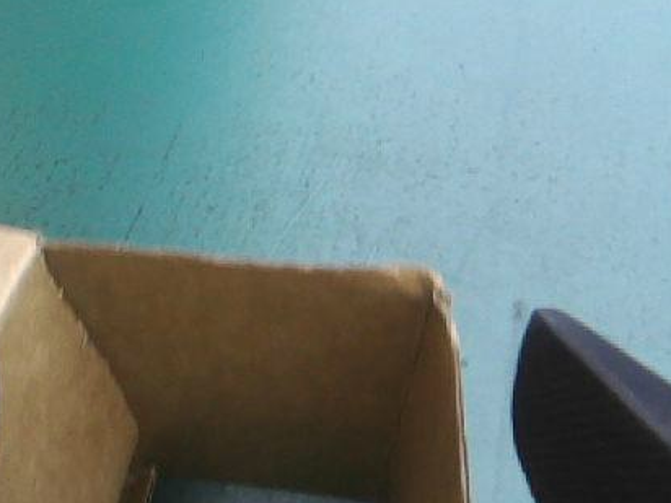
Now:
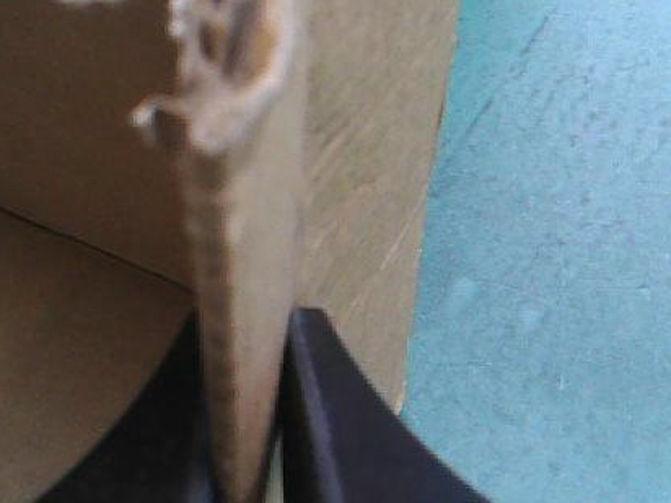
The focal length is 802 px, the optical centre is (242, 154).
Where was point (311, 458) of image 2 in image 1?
on the gripper
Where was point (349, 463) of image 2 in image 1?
on the gripper
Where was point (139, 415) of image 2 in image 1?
on the gripper
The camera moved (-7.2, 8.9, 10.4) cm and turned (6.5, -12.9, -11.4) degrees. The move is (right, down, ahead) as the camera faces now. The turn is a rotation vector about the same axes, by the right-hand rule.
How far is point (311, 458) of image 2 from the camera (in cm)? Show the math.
In image 1: it moves with the camera, so can't triangulate
Depth by eye ≈ 8.0 cm
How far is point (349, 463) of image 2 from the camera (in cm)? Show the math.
In image 1: it moves with the camera, so can't triangulate
Depth by eye ≈ 7.8 cm
